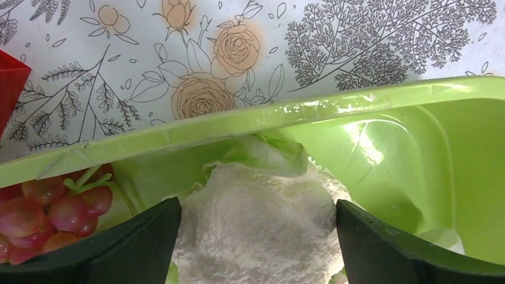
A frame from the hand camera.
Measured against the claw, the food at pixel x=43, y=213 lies left.
